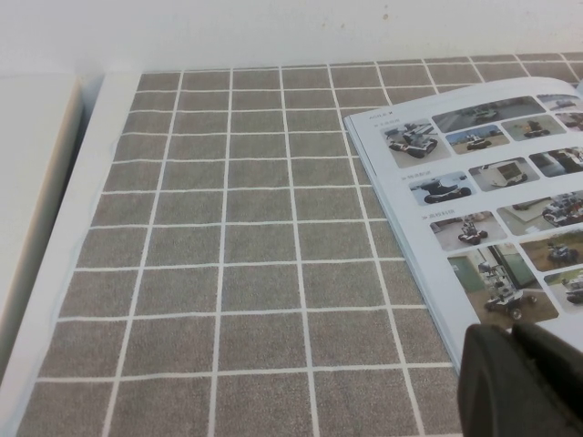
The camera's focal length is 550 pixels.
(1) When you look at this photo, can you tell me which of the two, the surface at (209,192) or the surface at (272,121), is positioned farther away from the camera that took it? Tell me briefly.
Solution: The surface at (272,121), by depth.
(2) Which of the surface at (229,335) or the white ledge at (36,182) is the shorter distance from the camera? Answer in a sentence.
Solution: The surface at (229,335) is nearer.
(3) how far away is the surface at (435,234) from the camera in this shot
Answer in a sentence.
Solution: I'd estimate 36.6 centimetres.
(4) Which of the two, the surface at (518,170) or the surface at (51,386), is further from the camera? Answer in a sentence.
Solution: The surface at (518,170) is farther.
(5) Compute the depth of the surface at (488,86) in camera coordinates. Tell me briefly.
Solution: About 50.1 centimetres.
